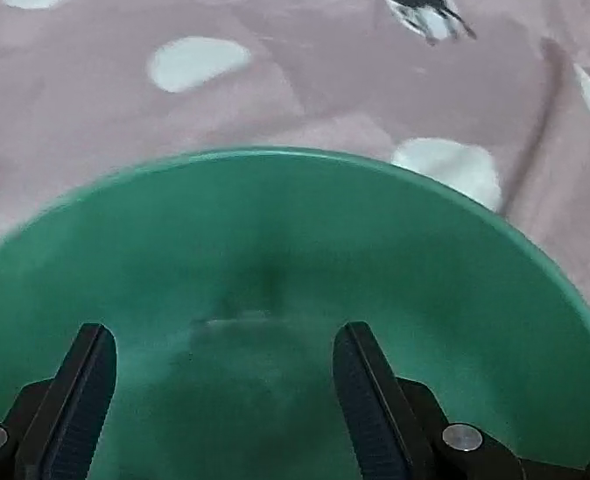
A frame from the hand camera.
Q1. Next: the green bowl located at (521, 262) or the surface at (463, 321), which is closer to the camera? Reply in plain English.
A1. The green bowl located at (521, 262) sits closer.

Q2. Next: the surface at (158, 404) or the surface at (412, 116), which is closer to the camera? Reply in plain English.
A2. The surface at (158, 404) sits closer.

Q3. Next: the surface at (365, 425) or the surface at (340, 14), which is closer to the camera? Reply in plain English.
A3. The surface at (365, 425) sits closer.

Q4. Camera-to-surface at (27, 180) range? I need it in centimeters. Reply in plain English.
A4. It's roughly 26.5 cm from the lens.

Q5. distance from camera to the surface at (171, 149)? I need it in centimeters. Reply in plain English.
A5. Roughly 29.1 cm from the viewpoint.

